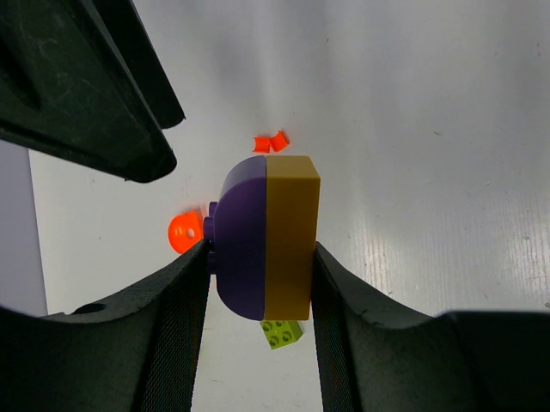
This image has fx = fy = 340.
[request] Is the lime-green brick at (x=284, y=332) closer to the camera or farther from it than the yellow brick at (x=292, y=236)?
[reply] farther
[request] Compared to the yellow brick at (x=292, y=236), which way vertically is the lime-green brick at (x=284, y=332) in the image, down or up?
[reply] down
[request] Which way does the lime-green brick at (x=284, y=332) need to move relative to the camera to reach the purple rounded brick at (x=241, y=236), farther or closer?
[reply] closer
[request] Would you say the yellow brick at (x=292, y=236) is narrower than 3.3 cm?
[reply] yes
